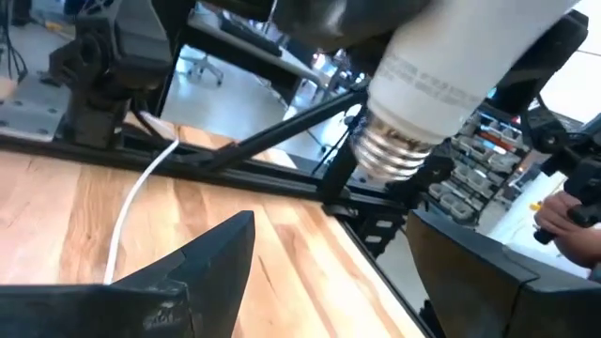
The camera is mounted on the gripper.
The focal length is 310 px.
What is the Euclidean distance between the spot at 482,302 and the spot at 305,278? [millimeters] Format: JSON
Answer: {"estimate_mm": 295}
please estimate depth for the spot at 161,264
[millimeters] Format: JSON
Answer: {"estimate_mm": 65}
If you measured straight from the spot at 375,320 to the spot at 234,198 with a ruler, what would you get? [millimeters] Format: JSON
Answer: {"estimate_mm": 233}
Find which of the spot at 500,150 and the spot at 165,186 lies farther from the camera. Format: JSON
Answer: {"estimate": "spot at 500,150"}
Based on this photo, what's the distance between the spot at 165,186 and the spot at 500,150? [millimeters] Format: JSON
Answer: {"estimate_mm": 2554}
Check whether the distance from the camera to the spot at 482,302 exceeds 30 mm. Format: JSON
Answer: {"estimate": true}
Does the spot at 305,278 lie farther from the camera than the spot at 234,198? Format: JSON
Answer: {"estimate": false}
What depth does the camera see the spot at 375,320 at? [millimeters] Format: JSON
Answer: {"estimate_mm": 338}
